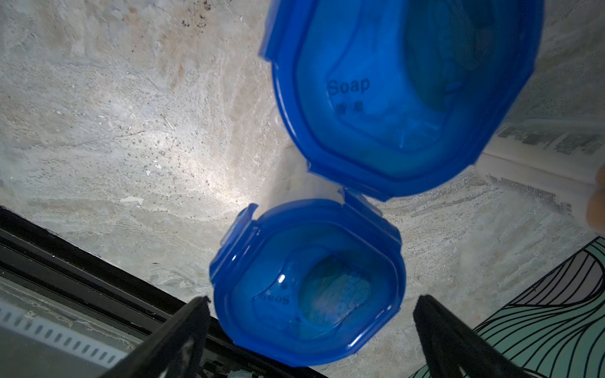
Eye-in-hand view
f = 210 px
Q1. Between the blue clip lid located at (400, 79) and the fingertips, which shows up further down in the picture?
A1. the fingertips

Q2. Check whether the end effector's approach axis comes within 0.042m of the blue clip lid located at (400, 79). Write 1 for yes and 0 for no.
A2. 0

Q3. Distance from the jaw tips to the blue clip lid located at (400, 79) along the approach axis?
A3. ~0.018m

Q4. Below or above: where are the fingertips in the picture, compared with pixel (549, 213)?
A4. below

